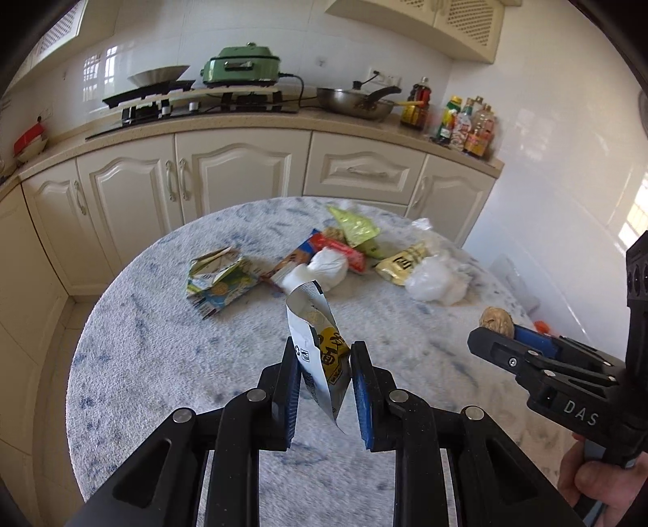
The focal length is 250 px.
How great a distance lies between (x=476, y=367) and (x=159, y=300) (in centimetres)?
32.4

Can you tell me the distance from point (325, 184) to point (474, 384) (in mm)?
698

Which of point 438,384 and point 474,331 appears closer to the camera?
point 474,331

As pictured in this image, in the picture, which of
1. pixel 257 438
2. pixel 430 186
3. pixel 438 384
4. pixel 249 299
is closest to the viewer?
pixel 257 438

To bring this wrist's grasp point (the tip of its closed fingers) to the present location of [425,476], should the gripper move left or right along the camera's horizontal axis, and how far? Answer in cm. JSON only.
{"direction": "right", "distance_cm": 2.4}

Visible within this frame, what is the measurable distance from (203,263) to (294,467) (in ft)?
0.627

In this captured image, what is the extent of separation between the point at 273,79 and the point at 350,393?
83.3 centimetres

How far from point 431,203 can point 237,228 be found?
81.0 centimetres

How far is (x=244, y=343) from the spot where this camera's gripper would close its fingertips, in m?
0.095

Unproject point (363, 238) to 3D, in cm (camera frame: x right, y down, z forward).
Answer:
(4.2, -4.9, 27.0)

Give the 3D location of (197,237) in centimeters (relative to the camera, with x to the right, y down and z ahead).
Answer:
(-15.7, -5.6, 28.3)

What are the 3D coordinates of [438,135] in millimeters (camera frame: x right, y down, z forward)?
(483, -624, 856)

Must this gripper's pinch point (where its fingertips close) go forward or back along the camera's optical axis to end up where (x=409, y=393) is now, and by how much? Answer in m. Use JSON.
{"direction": "back", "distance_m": 0.053}

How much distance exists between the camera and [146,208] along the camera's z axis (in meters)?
0.642

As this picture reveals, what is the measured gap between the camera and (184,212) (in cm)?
69.6

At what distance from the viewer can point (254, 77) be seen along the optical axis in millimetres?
532

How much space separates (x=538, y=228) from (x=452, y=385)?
0.877 metres

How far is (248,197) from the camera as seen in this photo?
72.3 centimetres

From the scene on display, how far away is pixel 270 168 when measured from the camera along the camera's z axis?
2.205 feet

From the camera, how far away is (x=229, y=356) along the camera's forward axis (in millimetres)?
186

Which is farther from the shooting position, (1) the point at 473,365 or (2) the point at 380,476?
(1) the point at 473,365

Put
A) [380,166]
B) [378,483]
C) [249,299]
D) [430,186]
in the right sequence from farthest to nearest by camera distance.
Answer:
1. [430,186]
2. [380,166]
3. [249,299]
4. [378,483]

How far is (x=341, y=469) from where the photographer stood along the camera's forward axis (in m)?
0.138

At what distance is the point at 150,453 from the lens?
4.6cm

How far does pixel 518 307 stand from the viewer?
0.296m

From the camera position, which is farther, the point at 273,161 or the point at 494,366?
the point at 273,161

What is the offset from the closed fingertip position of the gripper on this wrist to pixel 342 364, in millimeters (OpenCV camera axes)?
(8, 1, -24)
